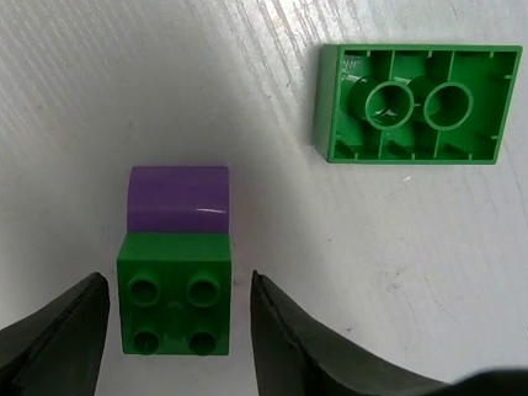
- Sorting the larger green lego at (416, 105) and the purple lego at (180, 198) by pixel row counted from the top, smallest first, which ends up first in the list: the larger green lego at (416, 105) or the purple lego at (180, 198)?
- the larger green lego
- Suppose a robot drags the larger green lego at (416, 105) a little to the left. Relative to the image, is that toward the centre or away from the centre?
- toward the centre
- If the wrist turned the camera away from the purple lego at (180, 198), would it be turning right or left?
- right
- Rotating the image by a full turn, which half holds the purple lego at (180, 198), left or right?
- left
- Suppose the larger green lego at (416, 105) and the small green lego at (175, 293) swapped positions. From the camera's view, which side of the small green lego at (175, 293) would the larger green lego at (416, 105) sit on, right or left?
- left
